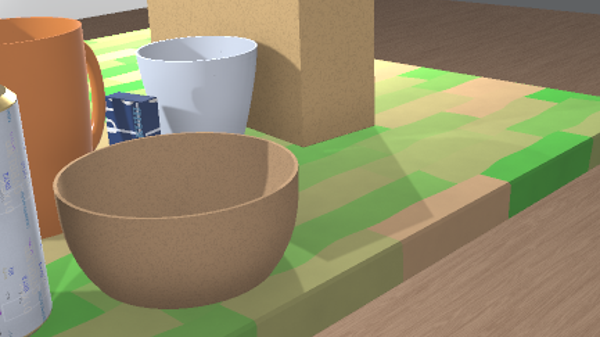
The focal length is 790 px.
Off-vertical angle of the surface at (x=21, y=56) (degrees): 0
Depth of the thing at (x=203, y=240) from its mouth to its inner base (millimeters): 56
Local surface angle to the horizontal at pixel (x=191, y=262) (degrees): 81
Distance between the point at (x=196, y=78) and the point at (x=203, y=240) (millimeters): 236
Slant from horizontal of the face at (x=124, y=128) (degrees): 90
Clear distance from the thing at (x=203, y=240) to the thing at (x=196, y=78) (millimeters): 101
